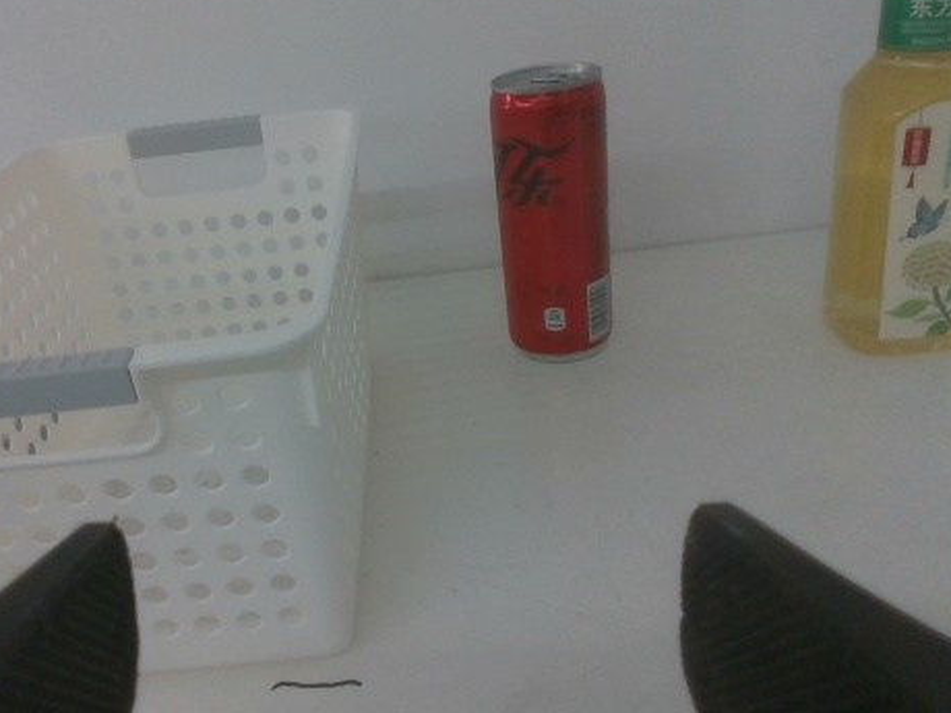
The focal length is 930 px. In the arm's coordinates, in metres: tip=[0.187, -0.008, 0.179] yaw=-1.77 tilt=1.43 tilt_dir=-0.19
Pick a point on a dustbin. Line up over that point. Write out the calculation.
Dustbin: pixel (77, 455)
Where the gripper would land: below the image
Offset right in the image ~ -0.096 m
Offset up in the image ~ 0.133 m
Image right, in the arm's axes = (cos(yaw), sin(yaw)) = (cos(-1.77), sin(-1.77)) = (-0.198, -0.980)
Image up, in the arm's axes = (-sin(yaw), cos(yaw)) = (0.980, -0.198)
Move = offset right * image right + offset up * image up = -0.096 * (-0.198, -0.980) + 0.133 * (0.980, -0.198) = (0.149, 0.068) m
Goal = tip + move = (0.187, -0.008) + (0.149, 0.068) = (0.336, 0.060) m
Distance to move = sqrt(0.149**2 + 0.068**2) = 0.164 m
Lined up before moving (within 0.02 m)? 0.164 >= 0.02, so no
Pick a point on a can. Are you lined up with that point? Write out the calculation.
Can: pixel (550, 211)
Where the gripper would land: below the image
Offset right in the image ~ 0.075 m
Offset up in the image ~ 0.338 m
Image right, in the arm's axes = (cos(yaw), sin(yaw)) = (cos(-1.77), sin(-1.77)) = (-0.198, -0.980)
Image up, in the arm's axes = (-sin(yaw), cos(yaw)) = (0.980, -0.198)
Move = offset right * image right + offset up * image up = 0.075 * (-0.198, -0.980) + 0.338 * (0.980, -0.198) = (0.316, -0.140) m
Goal = tip + move = (0.187, -0.008) + (0.316, -0.140) = (0.503, -0.148) m
Distance to move = sqrt(0.316**2 + (-0.140)**2) = 0.346 m
Lined up (within 0.02 m)? 0.346 >= 0.02, so no
